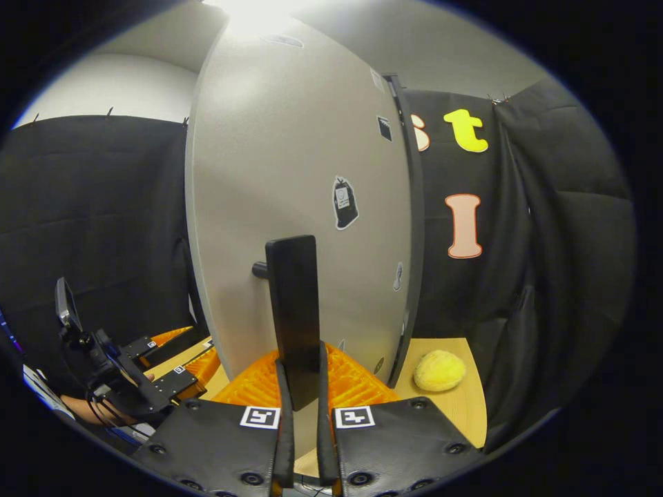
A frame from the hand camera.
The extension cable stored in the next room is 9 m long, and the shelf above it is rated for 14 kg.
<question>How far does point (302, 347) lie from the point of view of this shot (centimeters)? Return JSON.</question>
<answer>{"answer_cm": 11.1}</answer>
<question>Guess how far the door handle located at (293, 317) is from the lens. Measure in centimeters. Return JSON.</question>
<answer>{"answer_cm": 10.6}</answer>
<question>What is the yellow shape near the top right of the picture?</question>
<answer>A letter "t"</answer>
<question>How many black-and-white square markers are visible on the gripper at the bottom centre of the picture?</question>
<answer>Two markers</answer>
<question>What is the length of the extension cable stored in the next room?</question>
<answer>The extension cable is 9 m long.</answer>
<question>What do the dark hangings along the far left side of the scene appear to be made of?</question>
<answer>They appear to be made of fabric.</answer>
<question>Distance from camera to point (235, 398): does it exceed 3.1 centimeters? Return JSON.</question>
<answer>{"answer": true}</answer>
